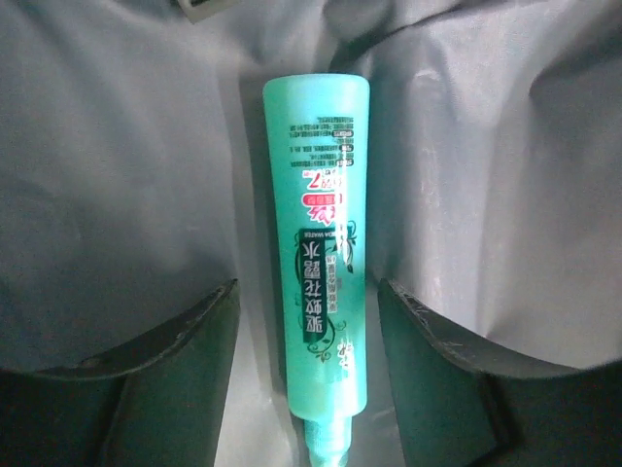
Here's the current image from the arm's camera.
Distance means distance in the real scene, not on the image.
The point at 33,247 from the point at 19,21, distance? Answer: 0.067 m
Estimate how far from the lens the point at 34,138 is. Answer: 0.114 m
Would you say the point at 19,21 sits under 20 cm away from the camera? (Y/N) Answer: Y
